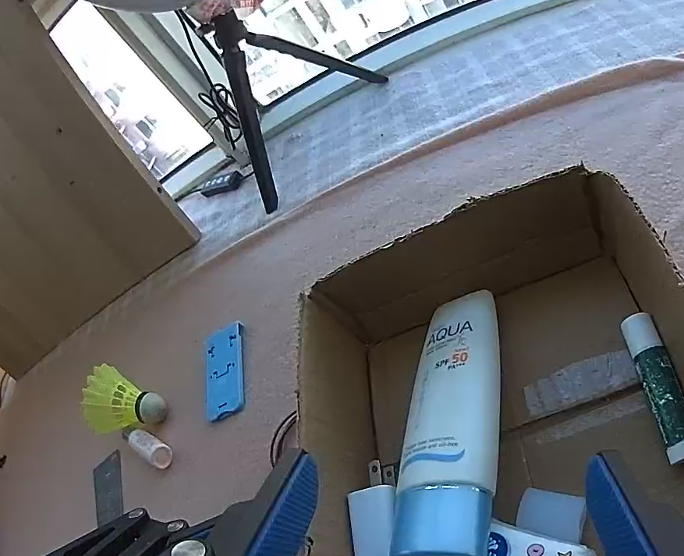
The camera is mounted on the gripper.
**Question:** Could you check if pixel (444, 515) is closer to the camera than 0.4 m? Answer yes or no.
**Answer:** yes

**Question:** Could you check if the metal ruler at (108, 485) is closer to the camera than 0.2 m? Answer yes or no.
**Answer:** no

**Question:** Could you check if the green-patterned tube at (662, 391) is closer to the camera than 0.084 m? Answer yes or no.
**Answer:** no

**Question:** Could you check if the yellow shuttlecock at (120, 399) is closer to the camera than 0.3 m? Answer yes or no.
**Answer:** no

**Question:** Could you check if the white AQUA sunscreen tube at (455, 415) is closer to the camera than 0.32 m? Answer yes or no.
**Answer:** yes

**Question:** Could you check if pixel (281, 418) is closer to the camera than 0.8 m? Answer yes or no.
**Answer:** yes

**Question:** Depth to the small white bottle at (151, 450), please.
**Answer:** around 0.344 m

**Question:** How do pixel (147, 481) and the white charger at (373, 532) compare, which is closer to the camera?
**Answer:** the white charger at (373, 532)

